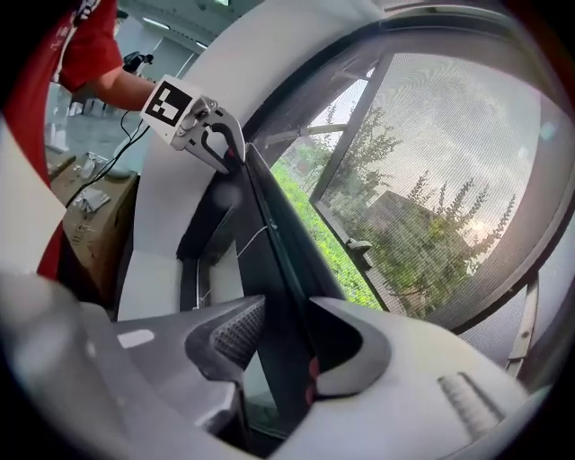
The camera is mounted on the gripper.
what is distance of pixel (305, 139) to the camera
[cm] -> Somewhere near 44.0 cm.
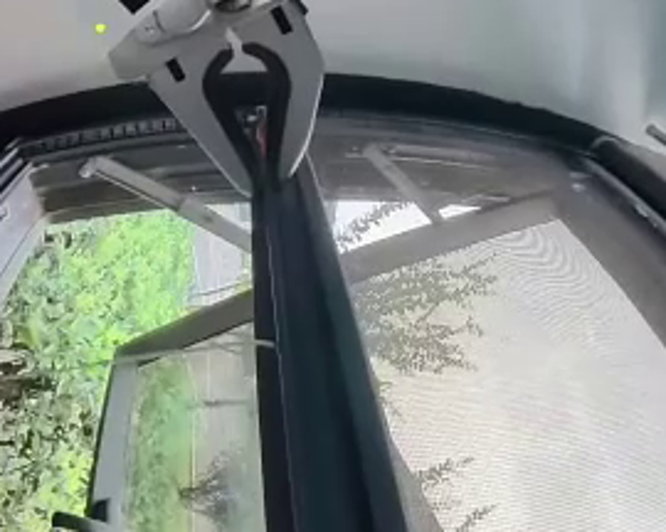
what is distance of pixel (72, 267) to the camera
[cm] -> Somewhere near 65.0 cm.
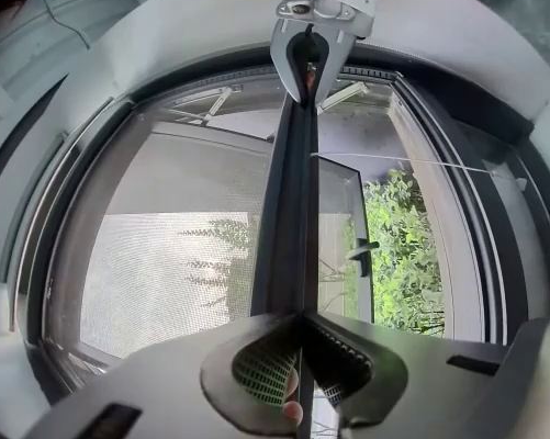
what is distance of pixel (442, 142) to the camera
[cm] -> Somewhere near 15.9 cm.
